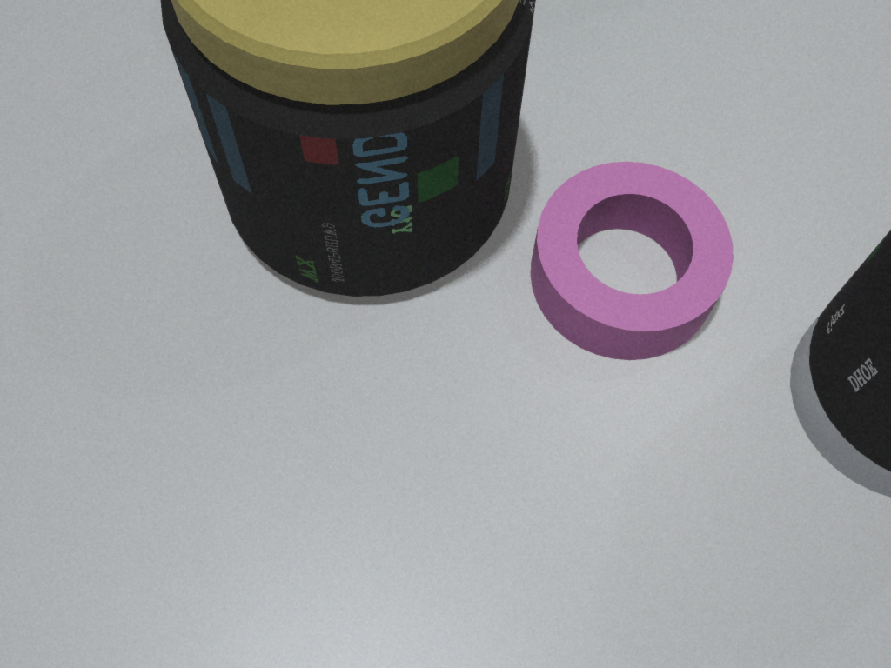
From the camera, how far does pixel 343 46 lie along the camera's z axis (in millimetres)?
187

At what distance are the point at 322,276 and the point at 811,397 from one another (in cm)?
13.4

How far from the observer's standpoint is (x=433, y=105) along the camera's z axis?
203 millimetres

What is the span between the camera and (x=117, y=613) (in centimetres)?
23.6

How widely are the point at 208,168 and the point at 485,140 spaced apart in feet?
0.349

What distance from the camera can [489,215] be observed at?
263mm

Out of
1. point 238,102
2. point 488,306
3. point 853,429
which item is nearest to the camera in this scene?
point 238,102

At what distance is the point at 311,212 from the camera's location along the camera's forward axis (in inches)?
9.06

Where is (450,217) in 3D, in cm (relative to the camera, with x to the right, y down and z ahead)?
(0.1, -3.0, 24.4)

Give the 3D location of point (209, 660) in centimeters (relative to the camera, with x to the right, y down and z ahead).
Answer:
(-5.8, 8.0, 23.1)

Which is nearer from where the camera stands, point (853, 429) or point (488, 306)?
point (853, 429)

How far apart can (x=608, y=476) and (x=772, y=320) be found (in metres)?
0.069

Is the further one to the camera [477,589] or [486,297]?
[486,297]

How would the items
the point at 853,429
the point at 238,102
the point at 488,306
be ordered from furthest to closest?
the point at 488,306, the point at 853,429, the point at 238,102

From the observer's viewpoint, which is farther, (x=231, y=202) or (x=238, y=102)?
(x=231, y=202)

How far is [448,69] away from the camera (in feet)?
0.649

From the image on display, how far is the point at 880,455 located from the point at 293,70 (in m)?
0.167

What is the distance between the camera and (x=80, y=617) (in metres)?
0.235

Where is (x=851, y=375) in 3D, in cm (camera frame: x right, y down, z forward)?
(9.8, 1.0, 22.9)

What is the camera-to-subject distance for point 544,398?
10.31 inches

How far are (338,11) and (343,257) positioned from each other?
7.3 cm

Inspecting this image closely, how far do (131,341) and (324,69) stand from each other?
0.116 meters

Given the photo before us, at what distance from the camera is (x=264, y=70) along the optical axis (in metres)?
0.192
